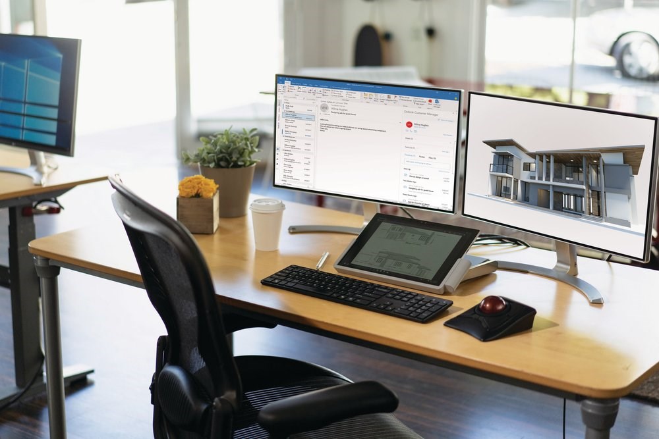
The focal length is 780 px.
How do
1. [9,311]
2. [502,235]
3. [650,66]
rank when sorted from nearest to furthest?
1. [502,235]
2. [9,311]
3. [650,66]

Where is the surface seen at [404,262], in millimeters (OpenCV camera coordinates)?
(184, 104, 1899)

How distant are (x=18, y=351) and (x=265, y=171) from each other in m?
3.78

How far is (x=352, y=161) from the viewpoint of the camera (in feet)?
7.18

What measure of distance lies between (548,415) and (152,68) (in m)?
5.00

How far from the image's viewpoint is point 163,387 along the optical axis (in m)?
1.53

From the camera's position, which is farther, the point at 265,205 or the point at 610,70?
the point at 610,70

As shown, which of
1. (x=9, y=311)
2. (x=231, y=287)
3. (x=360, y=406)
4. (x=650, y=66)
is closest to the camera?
(x=360, y=406)

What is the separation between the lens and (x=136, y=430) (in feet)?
8.57

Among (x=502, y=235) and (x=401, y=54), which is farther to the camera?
(x=401, y=54)

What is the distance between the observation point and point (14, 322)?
2805 millimetres

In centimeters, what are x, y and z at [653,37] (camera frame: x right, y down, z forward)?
(247, -139, 595)

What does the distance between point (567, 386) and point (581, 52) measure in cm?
535

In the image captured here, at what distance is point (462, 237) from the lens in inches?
75.1

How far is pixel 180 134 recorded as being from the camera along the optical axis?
643 centimetres

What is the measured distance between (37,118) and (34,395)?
39.5 inches

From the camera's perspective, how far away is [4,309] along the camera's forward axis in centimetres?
360

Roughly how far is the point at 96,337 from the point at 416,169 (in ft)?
6.09

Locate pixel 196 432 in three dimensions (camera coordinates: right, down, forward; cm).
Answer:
(-25, 39, 144)

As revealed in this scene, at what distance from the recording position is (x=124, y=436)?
2572 millimetres

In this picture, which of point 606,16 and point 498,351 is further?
point 606,16

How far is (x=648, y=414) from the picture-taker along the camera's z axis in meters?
2.72

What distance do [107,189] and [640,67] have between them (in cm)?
419
